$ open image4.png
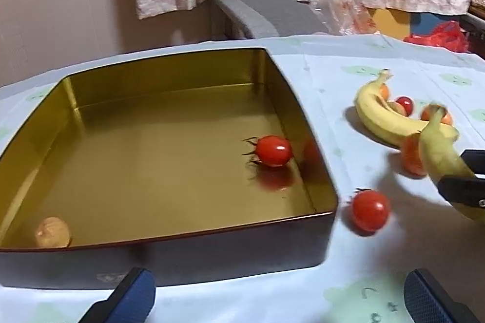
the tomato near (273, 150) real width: 1.3 in.
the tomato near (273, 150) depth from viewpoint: 9.8 in.
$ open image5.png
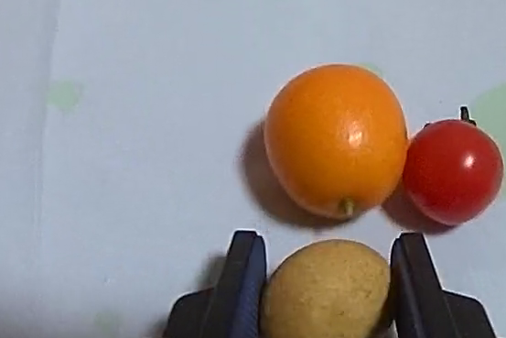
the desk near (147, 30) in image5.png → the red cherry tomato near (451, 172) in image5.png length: 4.4 in.
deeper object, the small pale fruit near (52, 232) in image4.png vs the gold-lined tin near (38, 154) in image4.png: The gold-lined tin.
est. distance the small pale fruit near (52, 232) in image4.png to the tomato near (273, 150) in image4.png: 7.4 in.
